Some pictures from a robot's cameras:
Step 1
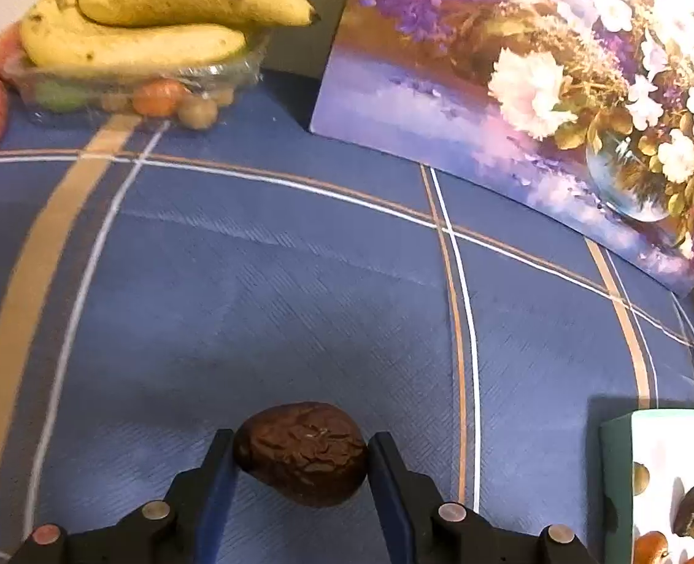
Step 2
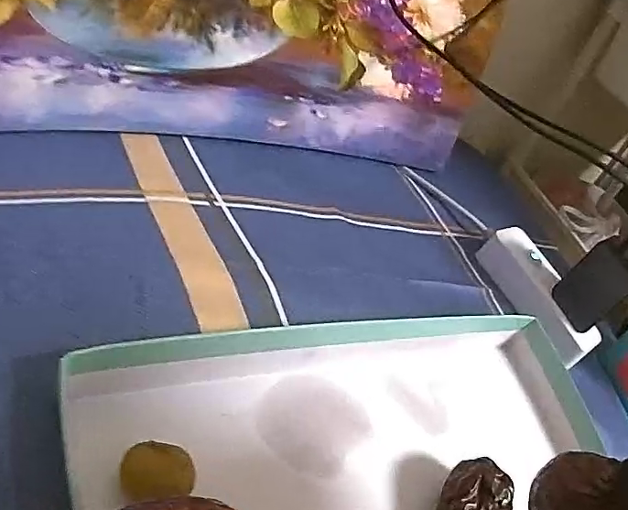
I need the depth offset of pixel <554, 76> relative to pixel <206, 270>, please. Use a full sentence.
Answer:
Relative to pixel <206, 270>, pixel <554, 76> is further back by 32.9 cm.
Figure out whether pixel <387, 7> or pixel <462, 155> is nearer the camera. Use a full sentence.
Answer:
Measured from the camera, the closer of pixel <462, 155> and pixel <387, 7> is pixel <387, 7>.
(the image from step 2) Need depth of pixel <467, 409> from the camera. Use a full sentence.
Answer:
Pixel <467, 409> appears at a camera distance of 30.2 cm.
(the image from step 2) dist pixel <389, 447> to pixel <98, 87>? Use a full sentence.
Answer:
The estimated distance from pixel <98, 87> to pixel <389, 447> is 26.7 cm.
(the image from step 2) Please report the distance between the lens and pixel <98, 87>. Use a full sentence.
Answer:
Relative to the camera, pixel <98, 87> sits at a depth of 32.4 cm.
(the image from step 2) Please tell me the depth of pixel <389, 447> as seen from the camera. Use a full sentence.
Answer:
Pixel <389, 447> is at a depth of 25.6 cm.
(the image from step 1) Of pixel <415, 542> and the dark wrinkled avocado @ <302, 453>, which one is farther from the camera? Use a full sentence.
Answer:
Between the dark wrinkled avocado @ <302, 453> and pixel <415, 542>, the greater distance from the camera belongs to the dark wrinkled avocado @ <302, 453>.
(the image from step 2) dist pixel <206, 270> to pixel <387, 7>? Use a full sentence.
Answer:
As the crow flies, pixel <206, 270> to pixel <387, 7> is 25.7 cm.
